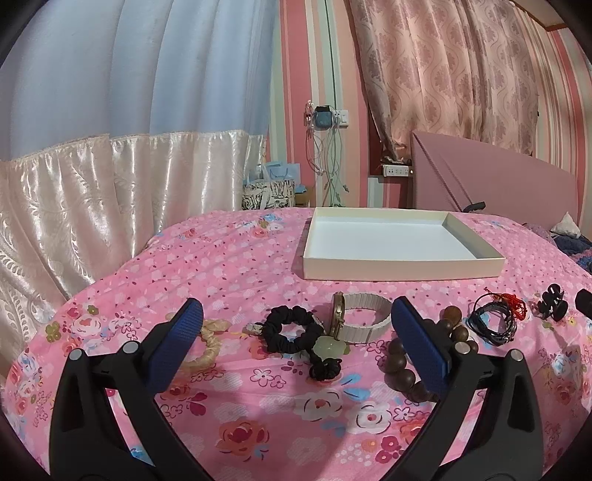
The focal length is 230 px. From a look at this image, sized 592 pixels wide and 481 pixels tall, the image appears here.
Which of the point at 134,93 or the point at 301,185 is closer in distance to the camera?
the point at 134,93

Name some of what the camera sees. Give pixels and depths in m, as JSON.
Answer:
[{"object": "jade pendant", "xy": [330, 347], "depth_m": 0.188}, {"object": "watch", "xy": [364, 318], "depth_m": 0.229}, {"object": "bed", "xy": [237, 259], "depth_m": 0.353}, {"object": "black scrunchie", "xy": [292, 329], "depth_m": 0.219}, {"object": "white tray", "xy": [400, 272], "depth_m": 0.280}]

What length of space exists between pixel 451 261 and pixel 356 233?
20.9cm

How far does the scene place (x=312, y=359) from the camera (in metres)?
0.174

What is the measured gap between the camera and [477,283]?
0.834ft

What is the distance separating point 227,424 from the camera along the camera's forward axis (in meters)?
0.118

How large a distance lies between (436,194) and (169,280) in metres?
1.193

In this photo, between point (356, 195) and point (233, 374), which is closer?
point (233, 374)

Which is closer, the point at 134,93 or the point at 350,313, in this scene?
the point at 350,313

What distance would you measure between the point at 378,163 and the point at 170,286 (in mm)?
1150

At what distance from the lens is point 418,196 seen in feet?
3.370

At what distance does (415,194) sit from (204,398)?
46.34 inches

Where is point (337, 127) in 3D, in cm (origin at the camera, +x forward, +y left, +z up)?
(108.4, -22.2, 56.9)

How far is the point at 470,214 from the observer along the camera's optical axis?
0.526 meters

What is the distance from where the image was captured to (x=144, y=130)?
341 mm

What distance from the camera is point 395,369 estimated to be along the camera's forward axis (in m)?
0.153

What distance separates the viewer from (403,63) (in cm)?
83.7

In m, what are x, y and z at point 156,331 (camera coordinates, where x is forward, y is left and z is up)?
(0.072, 0.054, -0.037)
